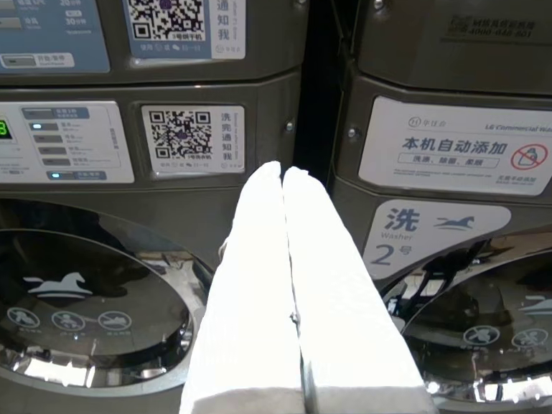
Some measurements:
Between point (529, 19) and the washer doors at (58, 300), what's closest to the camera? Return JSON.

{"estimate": "point (529, 19)"}

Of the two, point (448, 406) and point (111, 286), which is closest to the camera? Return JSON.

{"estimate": "point (111, 286)"}

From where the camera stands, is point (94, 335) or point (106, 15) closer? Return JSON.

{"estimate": "point (106, 15)"}

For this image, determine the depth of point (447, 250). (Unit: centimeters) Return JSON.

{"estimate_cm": 59}

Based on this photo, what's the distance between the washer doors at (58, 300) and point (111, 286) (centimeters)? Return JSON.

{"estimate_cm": 10}

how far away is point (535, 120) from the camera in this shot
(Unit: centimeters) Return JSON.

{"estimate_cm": 45}

